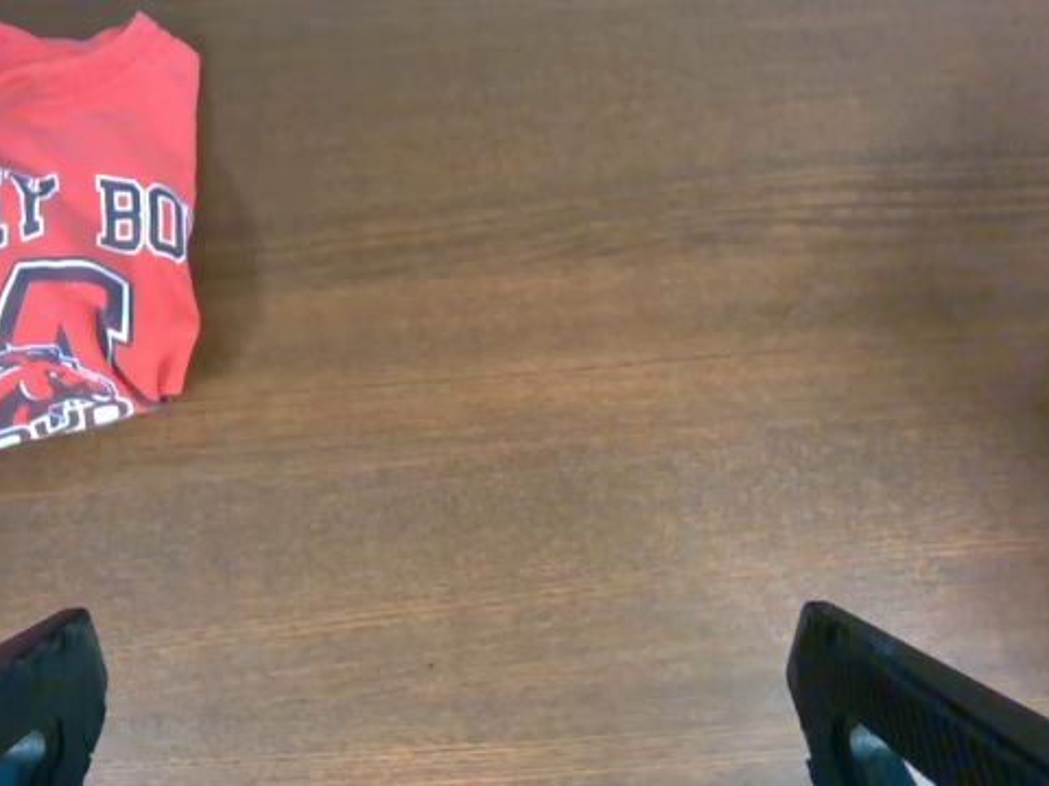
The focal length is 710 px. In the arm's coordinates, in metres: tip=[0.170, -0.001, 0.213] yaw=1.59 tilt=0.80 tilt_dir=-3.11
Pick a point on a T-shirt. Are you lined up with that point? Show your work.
T-shirt: pixel (5, 284)
Where the gripper would land, going straight down: (451, 647)
Offset right in the picture ~ -0.189 m
Offset up in the picture ~ 0.142 m
Picture right, in the arm's axes = (cos(yaw), sin(yaw)) = (cos(1.59), sin(1.59)) = (-0.019, 1.000)
Picture up, in the arm's axes = (-sin(yaw), cos(yaw)) = (-1.000, -0.019)
Move = offset right * picture right + offset up * picture up = -0.189 * (-0.019, 1.000) + 0.142 * (-1.000, -0.019) = (-0.138, -0.192) m
New position = tip + move = (0.170, -0.001) + (-0.138, -0.192) = (0.032, -0.193) m
Length of the move = sqrt((-0.138)**2 + (-0.192)**2) = 0.236 m
Lined up (within 0.02 m)? 0.236 >= 0.02, so no
